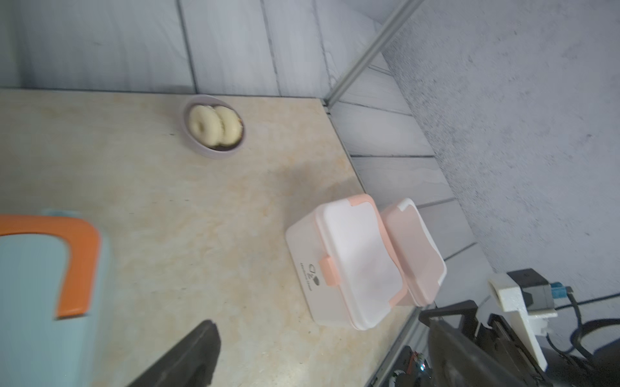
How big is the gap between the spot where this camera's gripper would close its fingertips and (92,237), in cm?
23.0

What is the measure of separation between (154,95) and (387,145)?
57.9 cm

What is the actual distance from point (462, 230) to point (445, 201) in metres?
0.086

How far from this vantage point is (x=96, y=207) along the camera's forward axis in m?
0.314

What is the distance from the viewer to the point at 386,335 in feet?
1.867

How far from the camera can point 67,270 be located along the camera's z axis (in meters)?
0.181

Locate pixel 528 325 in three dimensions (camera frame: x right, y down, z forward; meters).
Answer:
(0.222, 0.118, 0.226)

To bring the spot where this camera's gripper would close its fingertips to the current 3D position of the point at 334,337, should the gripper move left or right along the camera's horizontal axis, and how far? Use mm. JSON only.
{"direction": "right", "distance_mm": 39}

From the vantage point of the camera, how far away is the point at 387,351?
554 mm

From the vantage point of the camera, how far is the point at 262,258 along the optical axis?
17.28 inches

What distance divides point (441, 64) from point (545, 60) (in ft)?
0.619

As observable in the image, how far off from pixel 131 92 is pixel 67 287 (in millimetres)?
358

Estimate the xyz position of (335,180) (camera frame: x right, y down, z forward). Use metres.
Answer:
(0.057, -0.067, 0.658)

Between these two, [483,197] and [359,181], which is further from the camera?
[359,181]

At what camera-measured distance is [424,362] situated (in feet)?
1.644

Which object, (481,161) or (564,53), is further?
(481,161)

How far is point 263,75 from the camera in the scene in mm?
552

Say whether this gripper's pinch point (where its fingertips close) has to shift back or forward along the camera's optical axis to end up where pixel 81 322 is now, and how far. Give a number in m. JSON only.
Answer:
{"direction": "forward", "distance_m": 0.085}

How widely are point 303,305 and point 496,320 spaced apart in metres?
0.321

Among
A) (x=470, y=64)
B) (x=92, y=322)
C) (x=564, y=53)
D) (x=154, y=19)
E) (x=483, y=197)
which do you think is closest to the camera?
(x=92, y=322)

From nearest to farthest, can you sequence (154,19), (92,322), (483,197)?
(92,322) → (154,19) → (483,197)

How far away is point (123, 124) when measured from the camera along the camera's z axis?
0.369m

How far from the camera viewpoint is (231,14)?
0.403 metres

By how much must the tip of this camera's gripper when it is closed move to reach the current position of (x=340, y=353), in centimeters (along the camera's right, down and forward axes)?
(5.1, 25.5, 37.8)

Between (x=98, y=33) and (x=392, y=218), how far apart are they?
1.922 ft

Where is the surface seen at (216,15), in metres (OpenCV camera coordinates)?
(-0.182, -0.321, 0.392)

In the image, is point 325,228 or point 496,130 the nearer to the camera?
point 325,228
